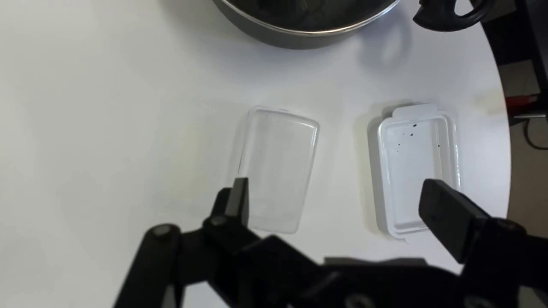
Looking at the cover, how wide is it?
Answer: The breadth of the cover is about 9.7 centimeters.
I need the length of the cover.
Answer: Judging from the image, the cover is about 16.3 centimeters long.
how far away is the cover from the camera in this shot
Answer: The depth of the cover is 41.7 centimeters.
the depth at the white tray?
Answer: The camera's distance to the white tray comes out to 42.3 centimeters.
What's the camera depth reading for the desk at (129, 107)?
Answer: The camera sees the desk at a depth of 40.2 centimeters.
